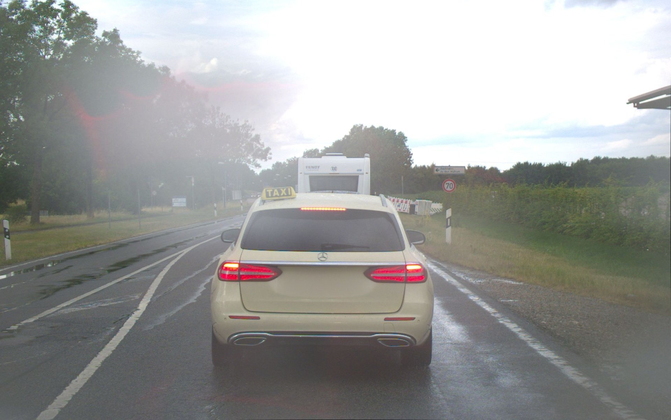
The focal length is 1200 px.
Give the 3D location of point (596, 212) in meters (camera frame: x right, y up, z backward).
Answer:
(8.02, -0.22, -36.46)

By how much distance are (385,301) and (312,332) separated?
59 centimetres

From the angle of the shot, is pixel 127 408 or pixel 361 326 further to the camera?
pixel 361 326

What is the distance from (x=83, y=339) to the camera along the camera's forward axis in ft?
39.7

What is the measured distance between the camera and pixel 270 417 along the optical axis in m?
8.65

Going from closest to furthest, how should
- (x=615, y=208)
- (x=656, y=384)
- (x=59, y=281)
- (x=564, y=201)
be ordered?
(x=656, y=384) → (x=59, y=281) → (x=615, y=208) → (x=564, y=201)

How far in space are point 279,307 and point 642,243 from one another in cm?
2297

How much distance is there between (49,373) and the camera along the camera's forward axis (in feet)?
32.7

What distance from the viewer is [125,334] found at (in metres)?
12.5

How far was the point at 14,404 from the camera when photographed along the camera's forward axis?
847 centimetres

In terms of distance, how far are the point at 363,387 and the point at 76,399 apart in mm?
2117

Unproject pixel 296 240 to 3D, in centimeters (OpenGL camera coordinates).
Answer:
(-28, -27, -905)

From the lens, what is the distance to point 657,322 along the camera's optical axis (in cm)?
1474

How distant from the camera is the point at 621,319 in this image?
49.1 ft

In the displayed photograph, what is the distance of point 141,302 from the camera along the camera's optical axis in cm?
1599

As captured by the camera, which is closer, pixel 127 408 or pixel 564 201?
pixel 127 408

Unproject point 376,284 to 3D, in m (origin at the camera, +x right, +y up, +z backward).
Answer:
(0.33, -0.59, -9.04)

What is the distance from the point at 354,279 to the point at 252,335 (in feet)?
2.84

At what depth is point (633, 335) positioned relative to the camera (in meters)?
13.7

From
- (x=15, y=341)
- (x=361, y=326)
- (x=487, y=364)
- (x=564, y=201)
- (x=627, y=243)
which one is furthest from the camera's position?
(x=564, y=201)

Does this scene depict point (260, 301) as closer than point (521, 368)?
Yes

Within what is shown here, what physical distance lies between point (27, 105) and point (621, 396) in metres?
48.5

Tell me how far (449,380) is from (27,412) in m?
3.33
